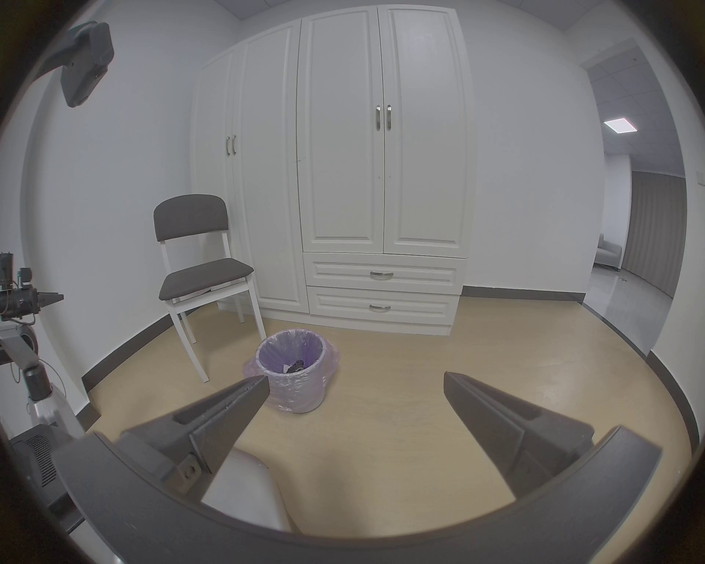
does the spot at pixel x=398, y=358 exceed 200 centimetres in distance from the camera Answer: No
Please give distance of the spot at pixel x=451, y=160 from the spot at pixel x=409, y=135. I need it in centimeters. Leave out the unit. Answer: 20.4
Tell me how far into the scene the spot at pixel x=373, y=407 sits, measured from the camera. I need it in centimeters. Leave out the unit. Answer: 61.7
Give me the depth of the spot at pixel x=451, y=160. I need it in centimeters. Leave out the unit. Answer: 65.3
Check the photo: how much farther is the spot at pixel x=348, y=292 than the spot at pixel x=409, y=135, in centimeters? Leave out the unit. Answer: 32.9
